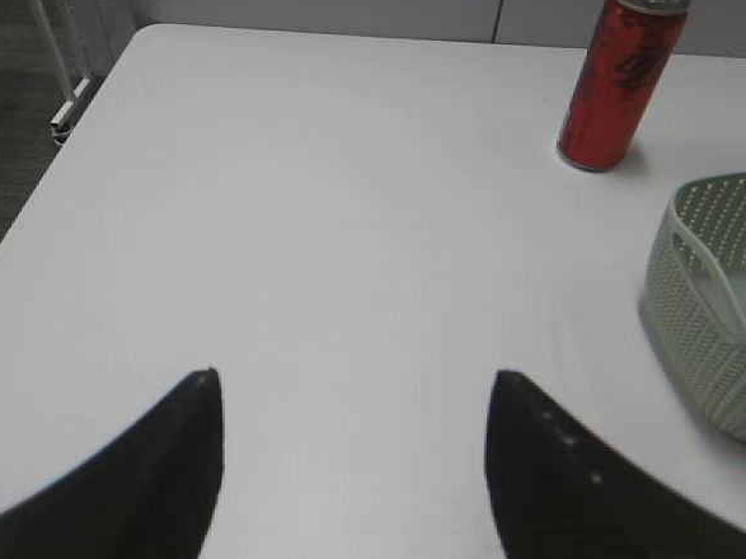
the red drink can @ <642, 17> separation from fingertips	41.9cm.
